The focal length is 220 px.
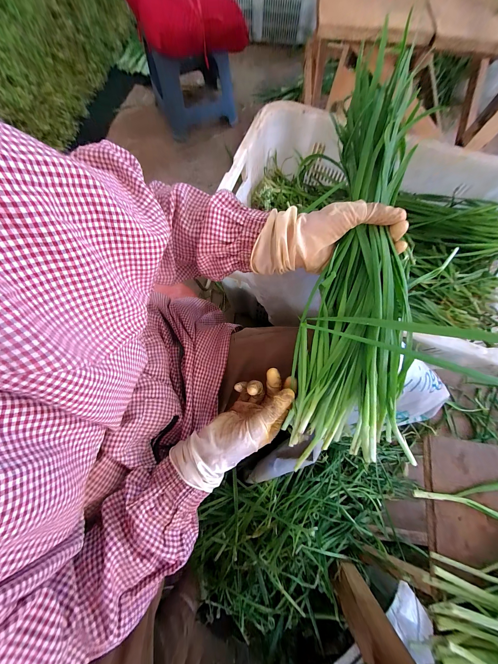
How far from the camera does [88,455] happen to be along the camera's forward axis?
19.0 centimetres

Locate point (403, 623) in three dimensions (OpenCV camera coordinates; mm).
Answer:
(271, 512, 390)

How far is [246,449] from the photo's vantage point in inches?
9.49

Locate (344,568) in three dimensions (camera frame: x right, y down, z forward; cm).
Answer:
(19.1, 47.5, 44.7)

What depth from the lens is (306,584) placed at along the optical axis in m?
0.421

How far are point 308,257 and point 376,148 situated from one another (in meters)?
0.131

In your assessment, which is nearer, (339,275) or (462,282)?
(339,275)

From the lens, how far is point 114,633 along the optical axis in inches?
7.29

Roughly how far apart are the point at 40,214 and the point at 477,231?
2.462 feet

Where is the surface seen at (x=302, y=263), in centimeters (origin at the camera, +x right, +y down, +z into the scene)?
(5.8, -7.5, 24.3)

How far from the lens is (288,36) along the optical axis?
114.7cm

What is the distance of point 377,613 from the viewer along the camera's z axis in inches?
14.11

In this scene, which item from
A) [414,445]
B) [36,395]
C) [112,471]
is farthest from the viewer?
[414,445]

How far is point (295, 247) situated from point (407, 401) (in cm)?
32.5

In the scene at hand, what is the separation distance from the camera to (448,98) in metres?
0.952

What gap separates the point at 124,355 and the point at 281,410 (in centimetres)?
17.0

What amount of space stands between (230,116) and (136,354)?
123.7cm

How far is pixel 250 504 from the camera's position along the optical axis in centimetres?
44.4

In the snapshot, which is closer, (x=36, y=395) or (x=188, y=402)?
(x=36, y=395)

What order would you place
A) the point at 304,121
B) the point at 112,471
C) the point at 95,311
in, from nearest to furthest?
1. the point at 95,311
2. the point at 112,471
3. the point at 304,121

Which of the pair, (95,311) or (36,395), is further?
(95,311)

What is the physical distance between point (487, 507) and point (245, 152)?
687 mm

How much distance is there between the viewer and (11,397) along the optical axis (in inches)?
5.32
